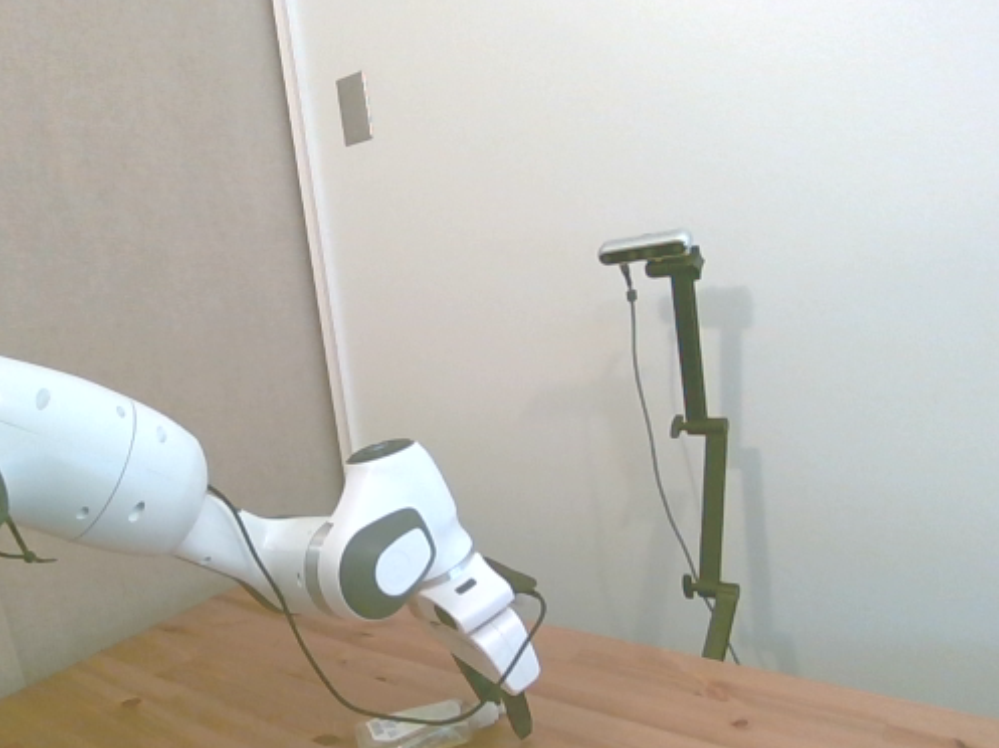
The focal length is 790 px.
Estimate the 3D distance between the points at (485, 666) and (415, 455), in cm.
22.0
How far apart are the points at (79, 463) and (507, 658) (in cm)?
42.0
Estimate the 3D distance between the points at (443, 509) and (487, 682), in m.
0.251
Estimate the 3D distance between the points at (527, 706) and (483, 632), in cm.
13.4
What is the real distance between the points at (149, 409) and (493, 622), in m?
0.368
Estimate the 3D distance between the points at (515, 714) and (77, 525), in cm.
48.7
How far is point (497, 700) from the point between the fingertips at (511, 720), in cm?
3.5
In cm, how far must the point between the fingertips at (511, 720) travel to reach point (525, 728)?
4.7
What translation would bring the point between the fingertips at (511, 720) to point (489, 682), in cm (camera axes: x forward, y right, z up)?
2.1, -2.2, 3.6
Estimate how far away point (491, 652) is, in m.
0.725
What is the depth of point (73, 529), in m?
0.520
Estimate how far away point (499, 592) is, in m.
0.733
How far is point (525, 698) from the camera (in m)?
0.806
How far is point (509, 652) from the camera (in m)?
0.730
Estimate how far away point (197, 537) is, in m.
0.680
